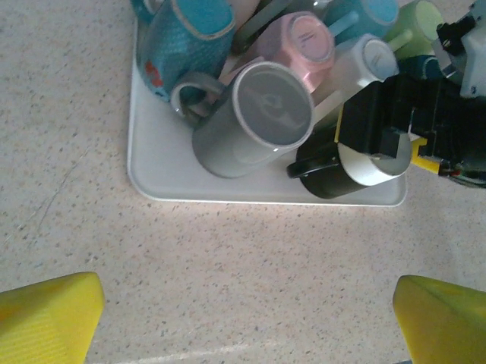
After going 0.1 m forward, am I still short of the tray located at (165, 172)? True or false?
True.
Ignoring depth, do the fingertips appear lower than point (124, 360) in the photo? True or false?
False.
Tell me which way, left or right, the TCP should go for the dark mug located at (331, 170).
right
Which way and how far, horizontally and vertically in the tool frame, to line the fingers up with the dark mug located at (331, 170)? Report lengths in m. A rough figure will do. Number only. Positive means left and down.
[-0.09, +0.06]
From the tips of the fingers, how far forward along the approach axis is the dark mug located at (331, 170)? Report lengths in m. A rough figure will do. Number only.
0.23
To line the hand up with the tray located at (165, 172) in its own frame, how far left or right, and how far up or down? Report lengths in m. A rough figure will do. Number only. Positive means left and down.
[+0.08, +0.06]
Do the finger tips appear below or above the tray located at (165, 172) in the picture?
Below.
